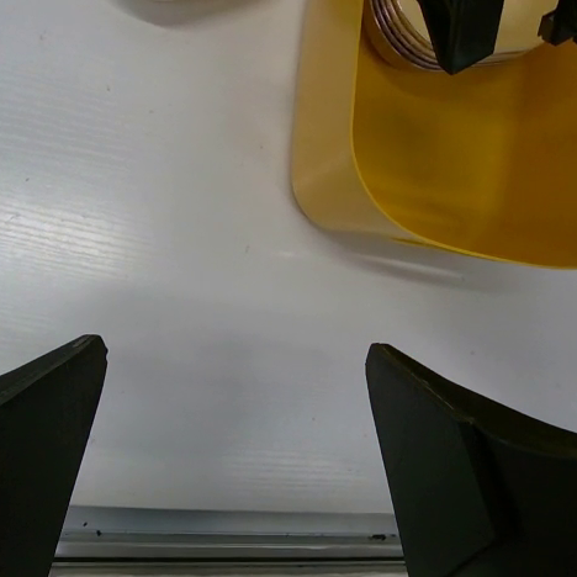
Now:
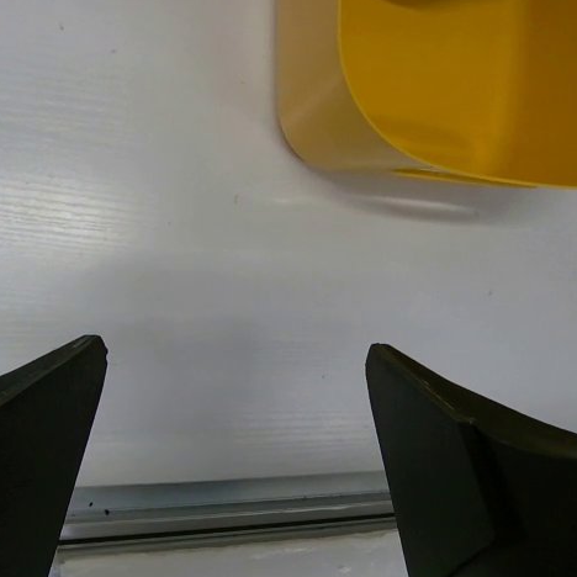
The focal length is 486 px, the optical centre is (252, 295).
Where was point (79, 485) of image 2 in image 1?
[75, 501]
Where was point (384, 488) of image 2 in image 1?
[362, 531]
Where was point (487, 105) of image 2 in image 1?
[478, 184]
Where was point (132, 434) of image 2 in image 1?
[131, 459]
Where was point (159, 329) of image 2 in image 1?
[166, 363]
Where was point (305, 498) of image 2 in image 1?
[287, 535]
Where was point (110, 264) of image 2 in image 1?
[128, 299]
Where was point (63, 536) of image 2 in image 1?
[57, 554]
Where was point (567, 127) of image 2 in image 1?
[546, 212]
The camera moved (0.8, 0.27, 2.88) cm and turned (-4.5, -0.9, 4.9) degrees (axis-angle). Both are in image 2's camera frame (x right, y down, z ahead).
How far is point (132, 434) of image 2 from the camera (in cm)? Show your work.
Same point in image 1: (131, 459)
Lens distortion: small
With the camera's turn undone = (131, 459) rotated by (4.5, 0.9, -4.9) degrees = (154, 426)
Disparity in x = 154 − 132 = 22 px
Pixels from centre = 154 − 252 = -98 px
Depth = (focal length × move right − pixels from centre × move ahead) ÷ disparity = (486 × 0.8 − (-98) × 2.88) ÷ 22 = (388.8 − (-282.24)) ÷ 22 = 671.04 ÷ 22 = 30.5 cm
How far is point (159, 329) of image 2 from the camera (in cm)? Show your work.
Same point in image 1: (166, 363)
Lens distortion: small
With the camera's turn undone = (166, 363) rotated by (4.5, 0.9, -4.9) degrees = (179, 331)
Disparity in x = 179 − 159 = 20 px
Pixels from centre = 179 − 252 = -73 px
Depth = (focal length × move right − pixels from centre × move ahead) ÷ disparity = (486 × 0.8 − (-73) × 2.88) ÷ 20 = (388.8 − (-210.24)) ÷ 20 = 599.04 ÷ 20 = 30.0 cm
